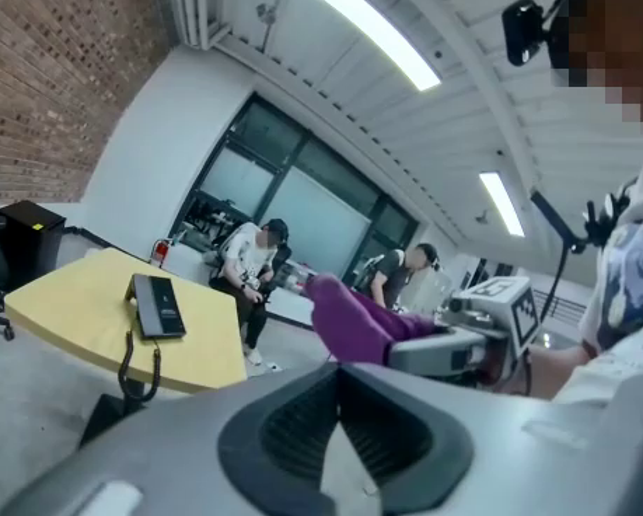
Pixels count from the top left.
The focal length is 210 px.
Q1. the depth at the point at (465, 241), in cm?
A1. 375.0 centimeters

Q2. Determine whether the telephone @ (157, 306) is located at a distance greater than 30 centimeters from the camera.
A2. Yep

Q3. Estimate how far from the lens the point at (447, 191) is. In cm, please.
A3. 271.8 centimeters

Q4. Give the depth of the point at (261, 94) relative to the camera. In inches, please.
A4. 90.6 inches

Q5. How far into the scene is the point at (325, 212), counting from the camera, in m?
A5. 3.047 meters

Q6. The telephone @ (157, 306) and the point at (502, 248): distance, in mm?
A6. 4565 millimeters

